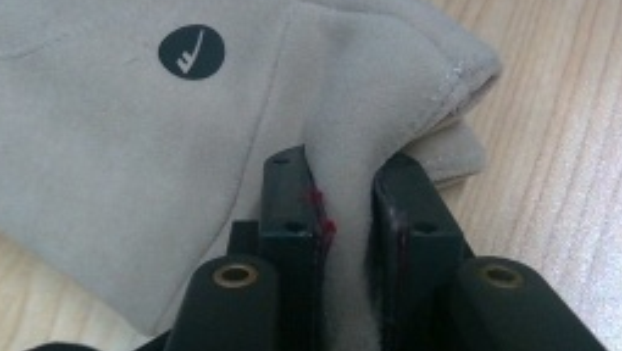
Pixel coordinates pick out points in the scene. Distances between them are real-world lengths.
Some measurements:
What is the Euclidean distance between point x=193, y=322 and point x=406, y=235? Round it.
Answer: 0.03 m
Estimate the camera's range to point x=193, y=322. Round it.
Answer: 0.06 m
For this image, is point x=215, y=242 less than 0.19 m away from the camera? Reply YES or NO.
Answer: YES
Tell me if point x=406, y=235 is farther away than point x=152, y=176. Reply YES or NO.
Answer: NO
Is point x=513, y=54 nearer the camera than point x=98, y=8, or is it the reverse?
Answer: Point x=513, y=54
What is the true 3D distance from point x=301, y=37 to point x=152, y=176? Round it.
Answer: 0.05 m
